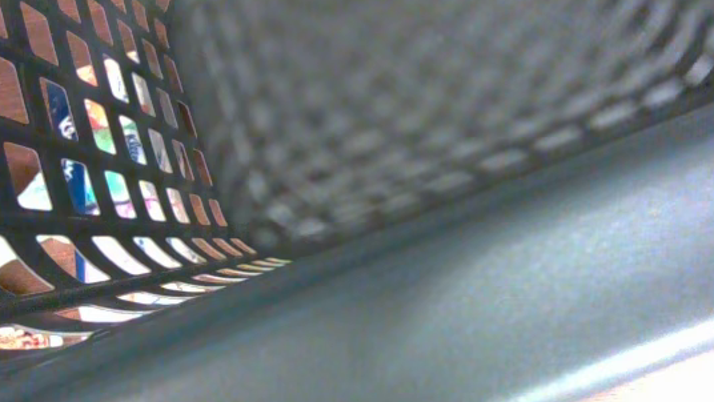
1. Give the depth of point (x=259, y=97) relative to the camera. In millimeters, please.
307mm
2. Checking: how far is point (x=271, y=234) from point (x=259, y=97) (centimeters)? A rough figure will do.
10cm
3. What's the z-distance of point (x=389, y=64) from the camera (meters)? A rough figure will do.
0.30m
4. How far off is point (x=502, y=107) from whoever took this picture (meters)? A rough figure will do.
0.29m
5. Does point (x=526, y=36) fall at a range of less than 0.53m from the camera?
yes
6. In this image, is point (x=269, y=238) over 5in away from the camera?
yes
